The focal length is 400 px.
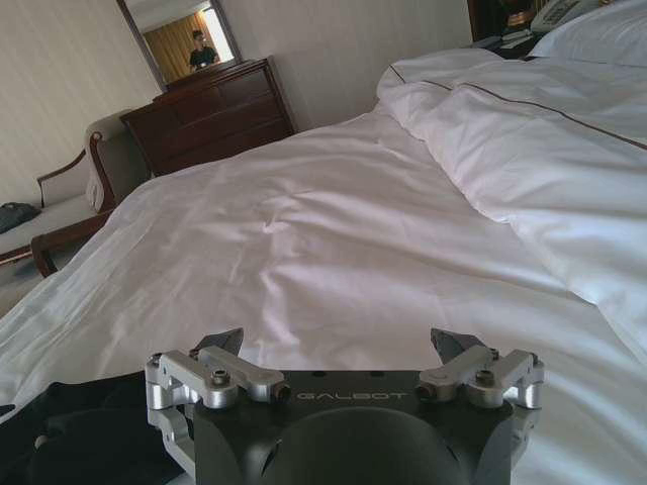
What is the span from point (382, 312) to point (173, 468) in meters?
0.279

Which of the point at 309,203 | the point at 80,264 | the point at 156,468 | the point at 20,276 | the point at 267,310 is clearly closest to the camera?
the point at 156,468

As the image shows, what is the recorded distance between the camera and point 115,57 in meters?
3.056

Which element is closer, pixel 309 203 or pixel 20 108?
pixel 309 203

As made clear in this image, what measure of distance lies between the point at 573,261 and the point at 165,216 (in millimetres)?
1007

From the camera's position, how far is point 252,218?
893mm

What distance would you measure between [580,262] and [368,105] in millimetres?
3154

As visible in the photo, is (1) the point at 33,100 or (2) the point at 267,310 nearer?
(2) the point at 267,310

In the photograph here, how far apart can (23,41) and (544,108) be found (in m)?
3.787

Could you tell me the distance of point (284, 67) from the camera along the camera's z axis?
314.4 centimetres

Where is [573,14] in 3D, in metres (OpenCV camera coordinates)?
(1.008, -0.916, 1.557)

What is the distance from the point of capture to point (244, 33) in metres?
3.022

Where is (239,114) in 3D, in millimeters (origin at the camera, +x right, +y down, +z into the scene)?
(-580, -945, 2854)

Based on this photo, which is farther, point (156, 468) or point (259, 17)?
point (259, 17)

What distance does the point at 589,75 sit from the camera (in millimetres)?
1103

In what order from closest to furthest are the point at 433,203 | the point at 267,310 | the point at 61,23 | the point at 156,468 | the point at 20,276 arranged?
1. the point at 156,468
2. the point at 267,310
3. the point at 433,203
4. the point at 61,23
5. the point at 20,276

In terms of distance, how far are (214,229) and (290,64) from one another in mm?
2627

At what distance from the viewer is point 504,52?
5.390ft

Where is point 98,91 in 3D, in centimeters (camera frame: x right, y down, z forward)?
(-178.3, -124.4, 316.6)

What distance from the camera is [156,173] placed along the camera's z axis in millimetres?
3008

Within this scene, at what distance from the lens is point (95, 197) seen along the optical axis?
113.76 inches

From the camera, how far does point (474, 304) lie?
441mm

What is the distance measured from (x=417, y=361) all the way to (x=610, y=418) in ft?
0.531
